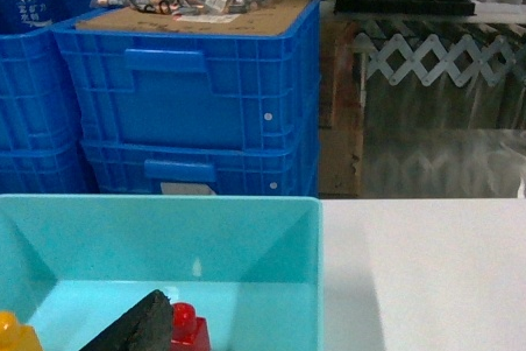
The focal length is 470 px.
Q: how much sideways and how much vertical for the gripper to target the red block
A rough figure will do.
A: Left by 4 in; down by 8 in
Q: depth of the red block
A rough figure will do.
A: 14 in
